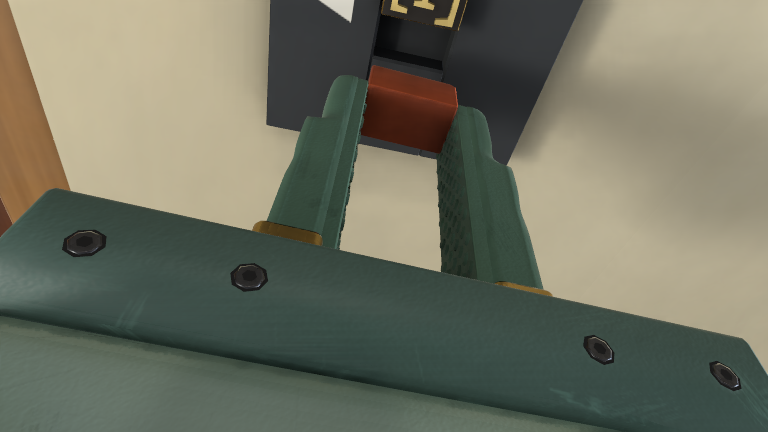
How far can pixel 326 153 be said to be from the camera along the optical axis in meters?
0.106

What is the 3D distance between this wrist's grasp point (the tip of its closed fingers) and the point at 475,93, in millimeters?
52

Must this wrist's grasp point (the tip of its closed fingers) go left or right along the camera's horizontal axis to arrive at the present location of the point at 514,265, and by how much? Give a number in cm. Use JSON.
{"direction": "right", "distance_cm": 2.0}

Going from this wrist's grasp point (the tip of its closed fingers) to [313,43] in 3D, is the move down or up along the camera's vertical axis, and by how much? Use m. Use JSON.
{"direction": "up", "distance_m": 0.035}

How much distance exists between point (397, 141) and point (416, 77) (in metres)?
0.021

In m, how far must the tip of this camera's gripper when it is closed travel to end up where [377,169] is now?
0.090

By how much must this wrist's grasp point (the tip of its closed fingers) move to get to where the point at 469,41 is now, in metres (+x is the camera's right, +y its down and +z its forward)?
(0.026, -0.034, 0.024)

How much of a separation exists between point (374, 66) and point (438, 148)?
0.108 ft

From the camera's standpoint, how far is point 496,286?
0.070 metres

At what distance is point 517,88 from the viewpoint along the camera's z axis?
0.605ft

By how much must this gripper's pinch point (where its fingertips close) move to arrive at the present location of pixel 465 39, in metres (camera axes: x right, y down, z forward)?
(0.024, -0.035, 0.024)

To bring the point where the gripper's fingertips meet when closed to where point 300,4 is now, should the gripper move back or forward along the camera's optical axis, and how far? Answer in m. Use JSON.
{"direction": "forward", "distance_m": 0.019}

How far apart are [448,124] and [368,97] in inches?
1.03

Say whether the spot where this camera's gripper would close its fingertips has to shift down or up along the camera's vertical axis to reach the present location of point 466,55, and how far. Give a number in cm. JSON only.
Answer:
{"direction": "up", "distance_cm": 3.0}

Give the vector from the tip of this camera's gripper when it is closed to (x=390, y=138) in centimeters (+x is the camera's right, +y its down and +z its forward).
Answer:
(-0.5, 0.7, -0.2)

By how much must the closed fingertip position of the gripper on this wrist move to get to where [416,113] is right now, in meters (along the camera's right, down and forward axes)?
(0.003, 0.000, -0.009)

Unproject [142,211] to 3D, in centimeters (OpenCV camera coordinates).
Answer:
(-3.4, -0.1, 6.4)

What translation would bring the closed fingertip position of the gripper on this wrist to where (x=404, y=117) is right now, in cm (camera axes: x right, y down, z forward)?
(0.0, 0.1, -0.8)

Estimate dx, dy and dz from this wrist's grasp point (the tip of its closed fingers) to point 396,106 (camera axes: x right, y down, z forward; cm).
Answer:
(-0.3, -0.2, -1.0)

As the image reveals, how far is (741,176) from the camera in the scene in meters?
0.228
